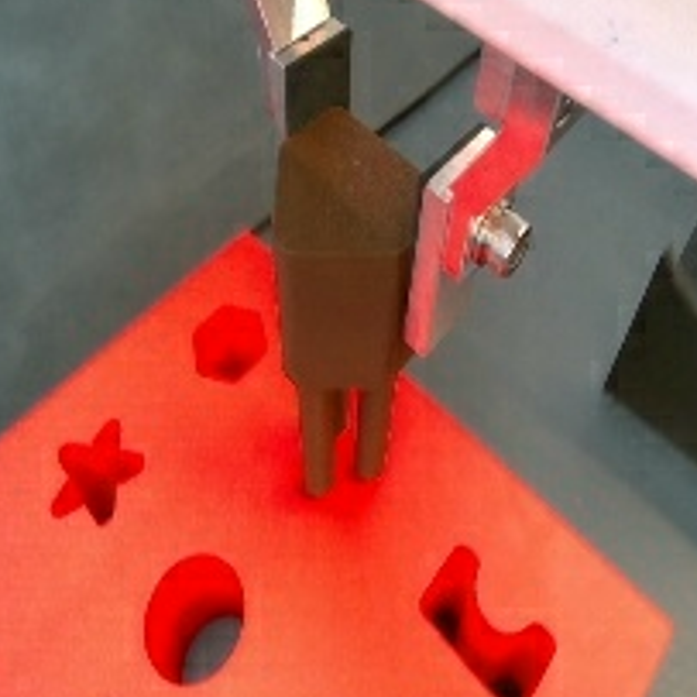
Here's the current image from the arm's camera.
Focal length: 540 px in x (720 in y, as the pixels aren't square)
Compute the depth of the surface at (671, 365) in camera coordinates. No need to be exact. Write numbers in words.
twenty-six centimetres

Camera-to-surface at (307, 190) range? No need to be exact. Write numbers in words.
thirteen centimetres

what depth is the surface at (204, 200) at
No need to be exact. Write numbers in words.
thirty-four centimetres

Taking the surface at (248, 630) as the reference, how far behind it is the surface at (654, 592) in depth? No need to be exact. Write numbers in words.
six centimetres

What is the depth value of the surface at (400, 650)? No need to be exact. Write numbers in words.
eighteen centimetres

Tell me the distance from the viewpoint to the surface at (180, 190). No need to be exact. Write numbers in words.
thirty-three centimetres

